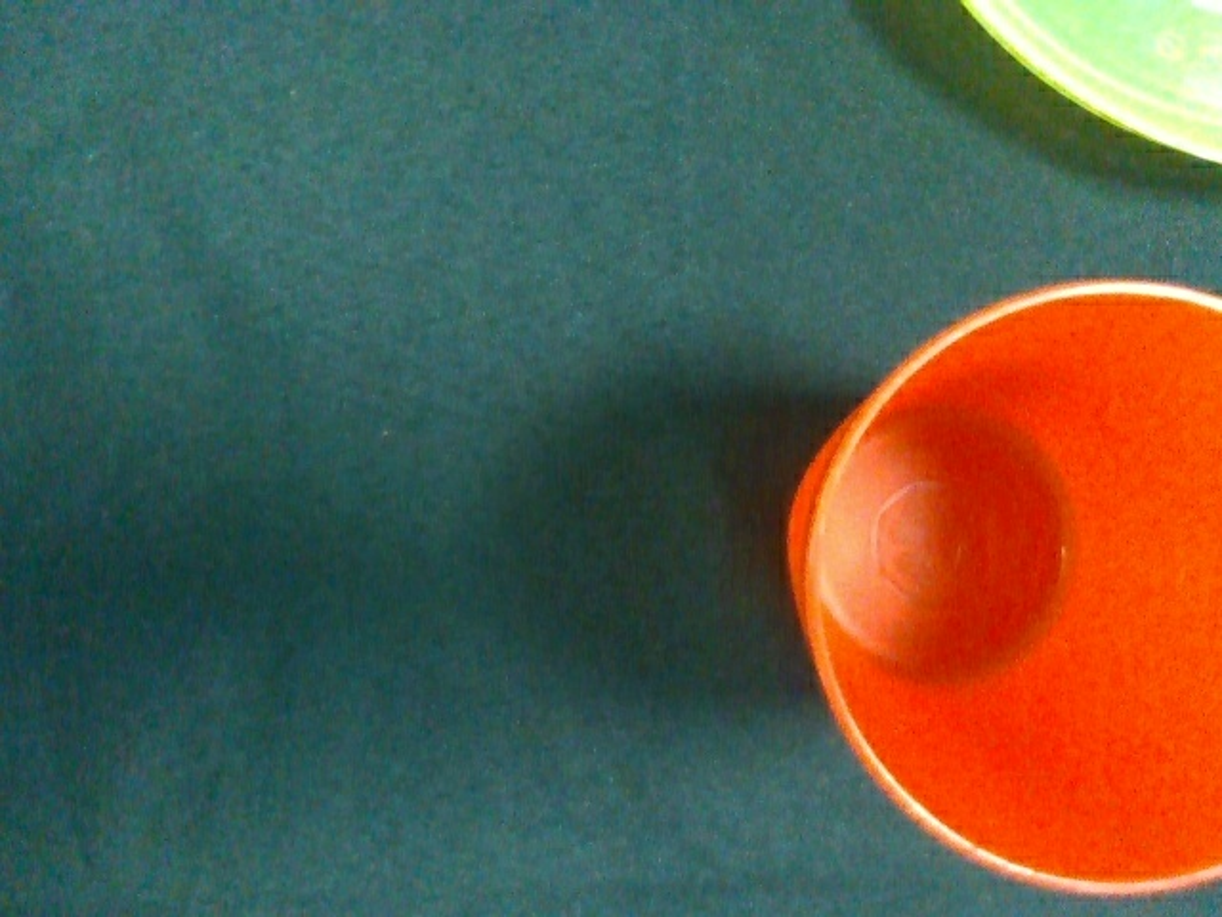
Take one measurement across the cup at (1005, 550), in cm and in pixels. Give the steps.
Actual size ≈ 7.1 cm
Edges: (1005, 302), (1005, 874)
Size in the image = 874 - 302 = 572 px
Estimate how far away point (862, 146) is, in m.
0.230
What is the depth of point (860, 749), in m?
0.146
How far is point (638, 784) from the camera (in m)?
0.230
